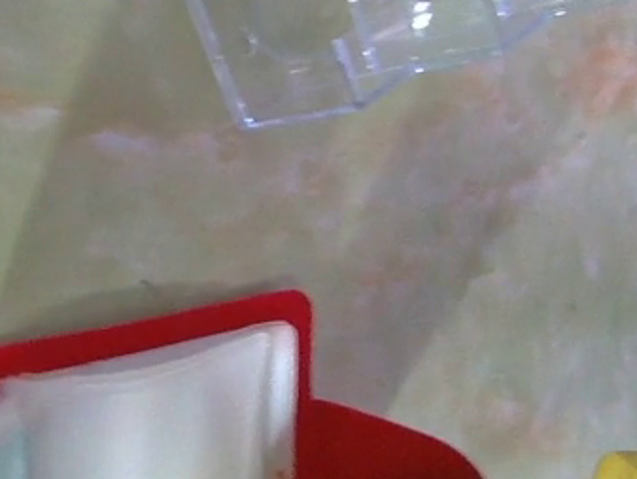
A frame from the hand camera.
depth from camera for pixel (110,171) 15.0 centimeters
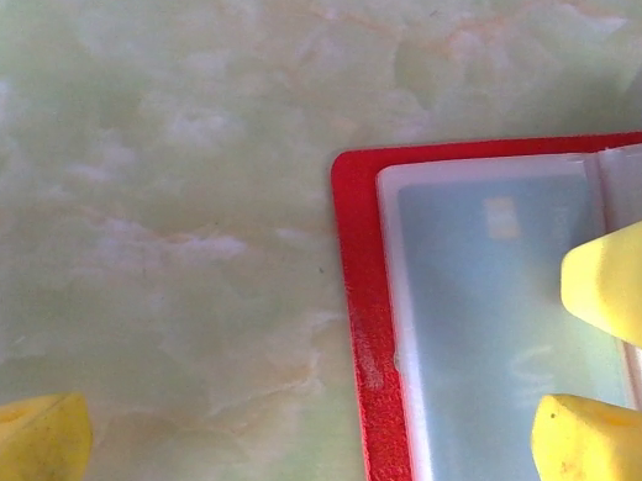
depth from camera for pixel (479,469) 12.4 centimeters
